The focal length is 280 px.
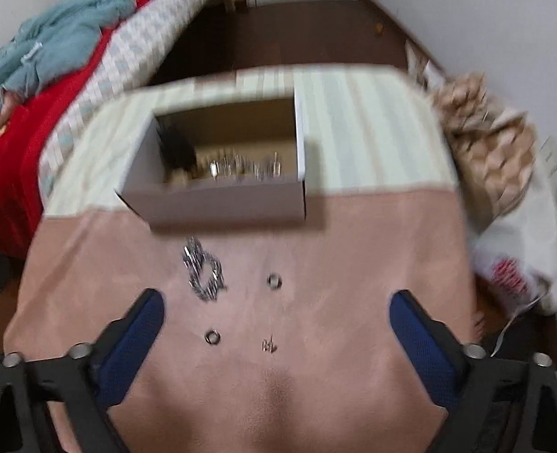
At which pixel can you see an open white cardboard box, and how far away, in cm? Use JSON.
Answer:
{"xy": [229, 202], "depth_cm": 25.1}

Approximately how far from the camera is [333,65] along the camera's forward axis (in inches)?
45.71

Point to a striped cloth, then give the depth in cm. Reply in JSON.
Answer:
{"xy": [369, 132], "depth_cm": 32.7}

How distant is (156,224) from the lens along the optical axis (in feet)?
0.973

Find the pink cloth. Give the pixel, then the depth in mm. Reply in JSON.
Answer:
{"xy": [279, 403], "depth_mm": 202}

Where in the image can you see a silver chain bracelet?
(205,270)

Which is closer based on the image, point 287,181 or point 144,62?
point 287,181

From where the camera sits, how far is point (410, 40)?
1.182 metres

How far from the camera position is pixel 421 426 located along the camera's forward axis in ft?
0.566

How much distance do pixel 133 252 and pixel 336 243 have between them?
0.724 feet

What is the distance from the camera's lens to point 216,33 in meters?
1.516

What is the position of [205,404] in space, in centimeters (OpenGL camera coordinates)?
(-6.4, -15.9, -20.6)

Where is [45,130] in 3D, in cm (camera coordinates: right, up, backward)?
(-44.5, 17.5, -37.1)

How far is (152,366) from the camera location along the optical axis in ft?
0.737

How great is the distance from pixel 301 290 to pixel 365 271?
0.062m

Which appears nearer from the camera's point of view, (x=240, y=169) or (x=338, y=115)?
(x=240, y=169)

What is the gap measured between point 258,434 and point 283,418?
0.027m

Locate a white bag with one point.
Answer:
(519,222)

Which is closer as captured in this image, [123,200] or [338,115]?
[123,200]

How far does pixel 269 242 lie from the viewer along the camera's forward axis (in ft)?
0.899

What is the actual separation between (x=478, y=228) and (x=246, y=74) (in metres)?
0.650

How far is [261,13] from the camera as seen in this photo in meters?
1.627
